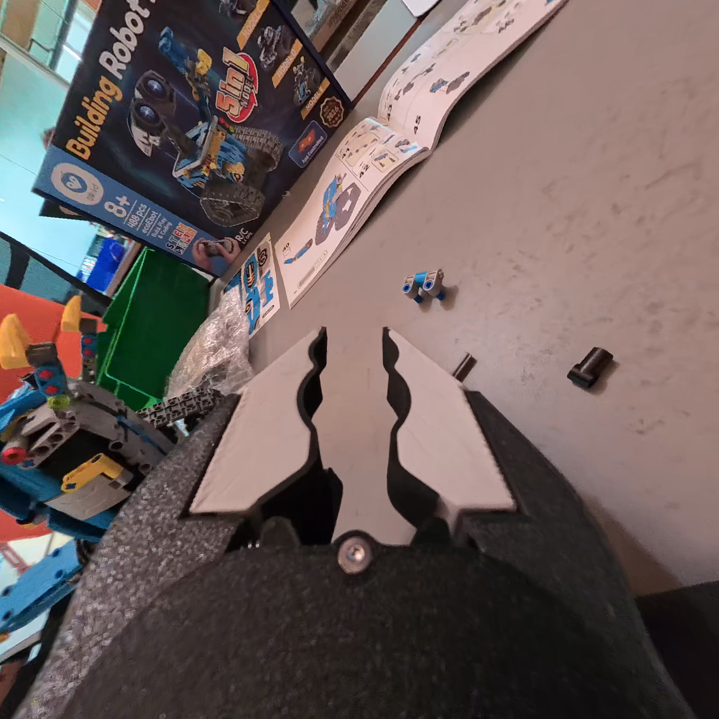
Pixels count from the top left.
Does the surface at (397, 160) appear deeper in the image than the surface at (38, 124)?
Nope.
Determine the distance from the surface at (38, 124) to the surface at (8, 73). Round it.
Around 0.36 meters.
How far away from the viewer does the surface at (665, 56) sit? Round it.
Around 0.15 meters.
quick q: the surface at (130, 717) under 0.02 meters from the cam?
Nope.
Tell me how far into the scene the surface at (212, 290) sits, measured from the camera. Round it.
Around 0.52 meters.
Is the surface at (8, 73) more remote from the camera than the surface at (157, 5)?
Yep.
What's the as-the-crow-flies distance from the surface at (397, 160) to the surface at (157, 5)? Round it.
Around 0.26 meters.
